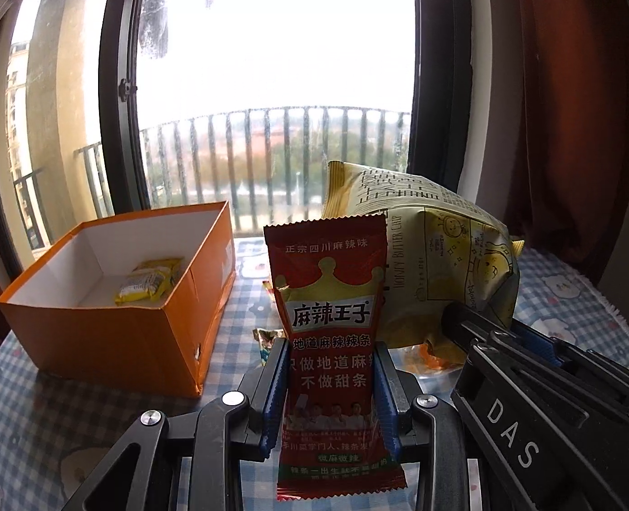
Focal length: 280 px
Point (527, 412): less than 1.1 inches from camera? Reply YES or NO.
NO
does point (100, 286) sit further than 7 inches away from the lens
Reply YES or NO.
YES
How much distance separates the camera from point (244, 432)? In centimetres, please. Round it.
7 centimetres.
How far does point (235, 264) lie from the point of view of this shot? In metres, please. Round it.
I'd estimate 0.42 metres.
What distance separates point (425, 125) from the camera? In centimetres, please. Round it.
It's about 59 centimetres away.
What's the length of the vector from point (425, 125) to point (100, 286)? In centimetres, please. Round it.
approx 77 centimetres
